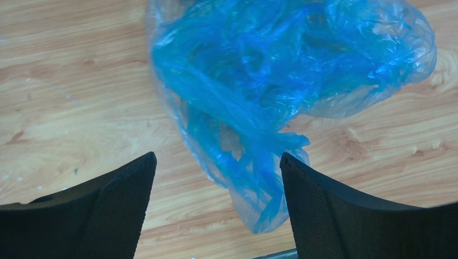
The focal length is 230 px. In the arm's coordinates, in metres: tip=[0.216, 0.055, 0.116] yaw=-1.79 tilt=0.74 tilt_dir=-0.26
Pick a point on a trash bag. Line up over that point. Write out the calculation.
Trash bag: at (260, 61)
Where the gripper would land: (217, 140)
Gap right in the image ≈ 0.034 m
Gap up in the image ≈ 0.067 m
Image right, in the arm's axes = (cos(yaw), sin(yaw)) = (cos(-1.79), sin(-1.79)) = (-0.217, -0.976)
Image up, in the arm's axes = (-sin(yaw), cos(yaw)) = (0.976, -0.217)
Move = gap right × image right + gap up × image up = 0.034 × (-0.217, -0.976) + 0.067 × (0.976, -0.217) = (0.058, -0.048) m
New position = tip + move = (0.216, 0.055) + (0.058, -0.048) = (0.274, 0.007) m
Distance to move = √(0.058² + (-0.048)²) = 0.075 m
Lined up to begin with (within 0.02 m)? 0.075 ≥ 0.02, so no
